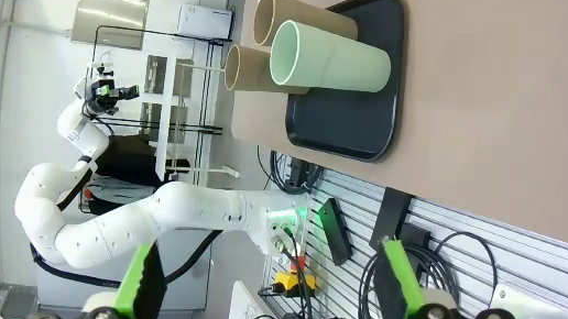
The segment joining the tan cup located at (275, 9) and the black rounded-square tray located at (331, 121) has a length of 23.1 cm.
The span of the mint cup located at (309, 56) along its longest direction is 17.2 cm.
